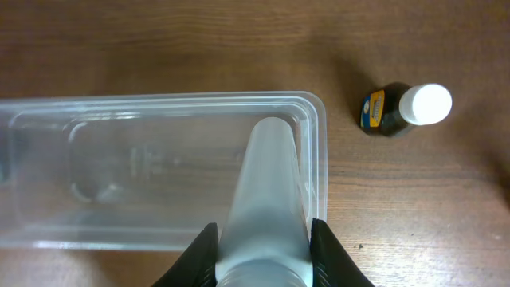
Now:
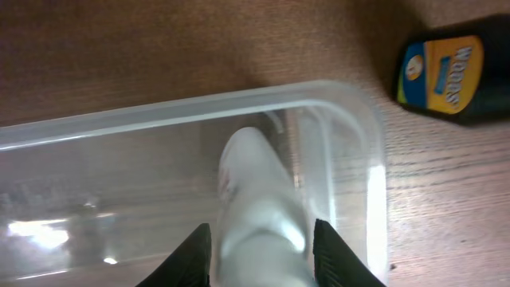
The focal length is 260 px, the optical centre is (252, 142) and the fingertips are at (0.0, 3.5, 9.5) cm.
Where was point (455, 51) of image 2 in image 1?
[378, 97]
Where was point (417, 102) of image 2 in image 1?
[367, 124]
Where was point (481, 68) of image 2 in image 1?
[384, 103]
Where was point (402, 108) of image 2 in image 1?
[363, 131]
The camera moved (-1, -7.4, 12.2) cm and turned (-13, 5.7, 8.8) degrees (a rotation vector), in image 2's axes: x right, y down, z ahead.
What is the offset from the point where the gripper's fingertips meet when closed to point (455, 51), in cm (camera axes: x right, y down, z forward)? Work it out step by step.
In image 1: (378, 97)
Lens distortion: small
Without the rotation = (378, 97) rotated by (13, -5.7, -8.8) degrees = (342, 18)
Parallax in x = 342 - 455 = -113 px
Pixels from centre = 342 - 252 = 90 px
Depth = (focal length * move right - pixels from centre * move ahead) / parallax = (260 * (-1) - 90 * 12.2) / (-113) = (-260 - 1098) / (-113) = -1358 / (-113) = 12.0 cm
Right of the camera ~ 9.5 cm
Down from the camera ~ -4.3 cm
Offset = (right, down, depth) - fingertips = (9.5, -4.3, 12.0) - (0.0, 3.5, 9.5) = (9.5, -7.8, 2.5) cm
Between the fingers? no
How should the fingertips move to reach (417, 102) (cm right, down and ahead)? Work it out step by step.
In image 1: (367, 124)
Lens distortion: small
Without the rotation = (367, 124) rotated by (13, -5.7, -8.8) degrees = (333, 49)
Parallax in x = 333 - 417 = -84 px
Pixels from centre = 333 - 252 = 81 px
Depth = (focal length * move right - pixels from centre * move ahead) / parallax = (260 * (-1) - 81 * 12.2) / (-84) = (-260 - 988.2) / (-84) = -1248.2 / (-84) = 14.9 cm
Right of the camera = (x - centre x) * depth / focal length = (417 - 252) * 14.9 / 260 = 9.5 cm
Down from the camera = (y - centre y) * depth / focal length = (102 - 142) * 14.9 / 260 = -2.3 cm
Offset = (right, down, depth) - fingertips = (9.5, -2.3, 14.9) - (0.0, 3.5, 9.5) = (9.5, -5.8, 5.4) cm
Between the fingers? no
